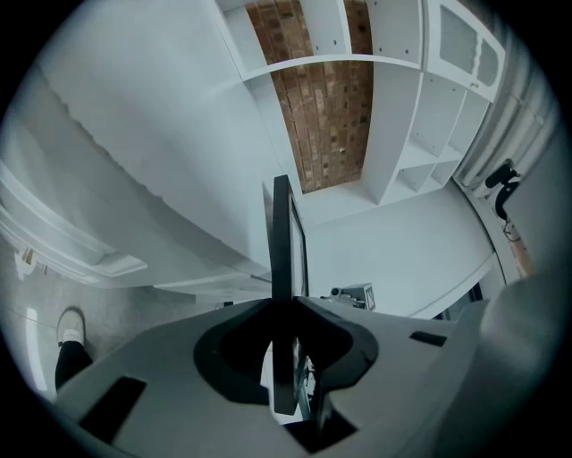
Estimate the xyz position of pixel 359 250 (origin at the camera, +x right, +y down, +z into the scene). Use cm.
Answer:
(47.8, 14.4, 80.7)

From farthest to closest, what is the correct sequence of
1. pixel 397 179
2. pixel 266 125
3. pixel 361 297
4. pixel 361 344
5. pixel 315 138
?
pixel 397 179 > pixel 315 138 > pixel 266 125 > pixel 361 297 > pixel 361 344

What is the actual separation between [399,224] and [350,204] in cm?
39.5

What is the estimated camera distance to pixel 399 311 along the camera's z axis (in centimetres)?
65.6

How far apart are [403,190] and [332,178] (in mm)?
494

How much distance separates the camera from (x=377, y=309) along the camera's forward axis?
71.4 centimetres

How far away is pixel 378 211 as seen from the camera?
2.495 ft

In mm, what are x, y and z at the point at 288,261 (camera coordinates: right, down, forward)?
(2, 27, 107)

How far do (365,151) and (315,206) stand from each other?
0.49m

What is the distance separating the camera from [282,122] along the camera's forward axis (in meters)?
0.47

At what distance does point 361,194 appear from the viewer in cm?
78.2

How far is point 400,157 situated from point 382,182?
7.58 inches

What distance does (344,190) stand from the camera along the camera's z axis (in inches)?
32.66

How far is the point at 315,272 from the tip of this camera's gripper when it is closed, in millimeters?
815

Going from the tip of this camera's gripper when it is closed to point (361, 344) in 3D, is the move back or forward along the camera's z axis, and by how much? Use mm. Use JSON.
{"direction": "back", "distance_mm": 69}

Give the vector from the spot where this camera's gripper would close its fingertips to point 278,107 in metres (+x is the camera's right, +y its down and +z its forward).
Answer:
(-0.037, -0.521, 0.308)

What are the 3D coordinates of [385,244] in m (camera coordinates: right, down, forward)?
(0.659, 0.106, 0.774)

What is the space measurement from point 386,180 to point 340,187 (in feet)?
1.04

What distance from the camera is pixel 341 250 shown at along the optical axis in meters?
0.82

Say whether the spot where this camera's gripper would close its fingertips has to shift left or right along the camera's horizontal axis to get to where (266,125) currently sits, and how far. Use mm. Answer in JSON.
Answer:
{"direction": "left", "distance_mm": 86}

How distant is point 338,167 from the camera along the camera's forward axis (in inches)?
32.67

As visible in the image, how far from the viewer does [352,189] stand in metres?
0.82

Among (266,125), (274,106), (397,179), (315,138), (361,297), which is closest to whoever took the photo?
(361,297)

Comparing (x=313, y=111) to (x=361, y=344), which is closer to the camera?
(x=361, y=344)

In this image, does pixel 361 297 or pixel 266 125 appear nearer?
pixel 361 297

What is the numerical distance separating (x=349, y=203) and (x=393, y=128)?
468 mm

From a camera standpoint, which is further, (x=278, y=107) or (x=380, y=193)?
(x=380, y=193)
